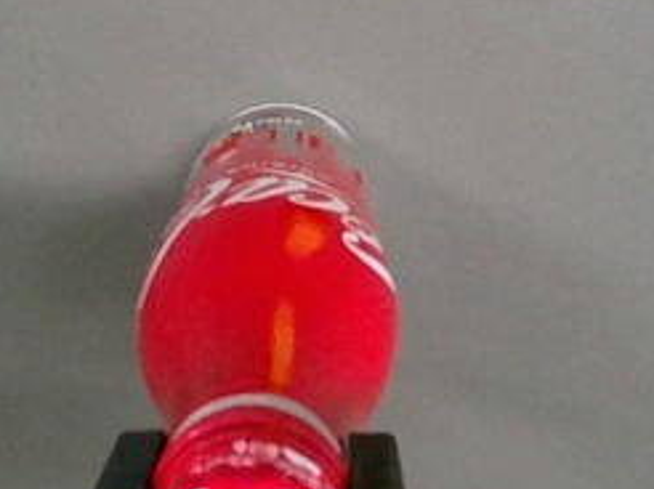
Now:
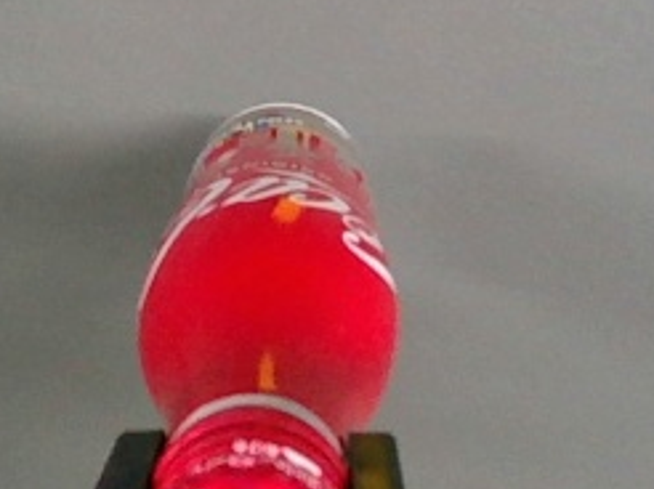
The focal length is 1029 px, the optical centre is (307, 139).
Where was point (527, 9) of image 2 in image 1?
[642, 89]
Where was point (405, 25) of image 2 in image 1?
[490, 103]
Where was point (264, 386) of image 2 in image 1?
moved
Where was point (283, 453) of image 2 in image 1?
moved
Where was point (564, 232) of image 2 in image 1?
out of view
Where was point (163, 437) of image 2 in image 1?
on the gripper
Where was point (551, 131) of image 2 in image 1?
out of view
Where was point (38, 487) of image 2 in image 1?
out of view
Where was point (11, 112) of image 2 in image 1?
out of view
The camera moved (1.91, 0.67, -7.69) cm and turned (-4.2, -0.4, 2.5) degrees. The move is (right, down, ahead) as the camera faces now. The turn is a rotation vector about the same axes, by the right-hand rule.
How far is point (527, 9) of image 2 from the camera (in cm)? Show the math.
Same point in image 1: (642, 89)
Lens distortion: small
Without the rotation = (642, 89) rotated by (4.2, 0.4, -2.5) degrees = (648, -2)
Disparity in x = 648 − 527 = 121 px
Pixels from centre = 648 − 307 = 341 px
Depth = (focal length × move right − pixels from centre × move ahead) ÷ disparity = (1029 × 1.91 − 341 × (-7.69)) ÷ 121 = (1965.39 − (-2622.29)) ÷ 121 = 4587.68 ÷ 121 = 37.9 cm
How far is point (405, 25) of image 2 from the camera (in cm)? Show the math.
Same point in image 1: (490, 103)
Lens distortion: small
Without the rotation = (490, 103) rotated by (4.2, 0.4, -2.5) degrees = (495, 19)
Disparity in x = 495 − 405 = 90 px
Pixels from centre = 495 − 307 = 188 px
Depth = (focal length × move right − pixels from centre × move ahead) ÷ disparity = (1029 × 1.91 − 188 × (-7.69)) ÷ 90 = (1965.39 − (-1445.72)) ÷ 90 = 3411.11 ÷ 90 = 37.9 cm
